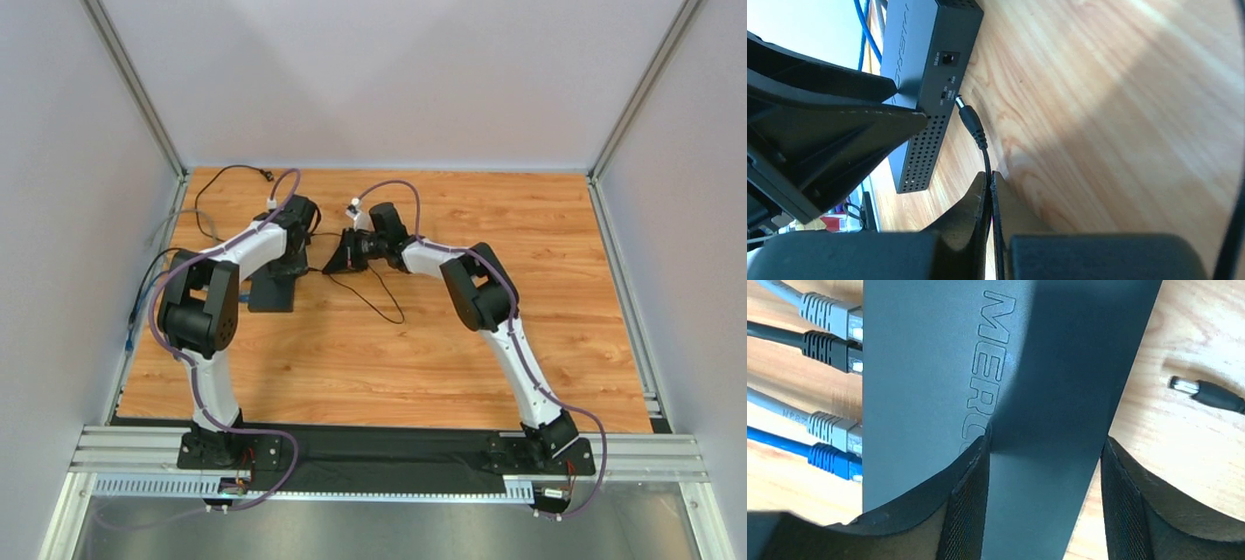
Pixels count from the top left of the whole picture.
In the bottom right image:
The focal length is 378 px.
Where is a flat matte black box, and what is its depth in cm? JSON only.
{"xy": [1024, 326], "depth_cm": 12.6}
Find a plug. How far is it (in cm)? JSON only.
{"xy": [1200, 392], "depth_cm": 14.2}
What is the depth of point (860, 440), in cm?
17.4
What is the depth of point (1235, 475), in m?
0.162
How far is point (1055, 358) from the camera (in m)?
0.129
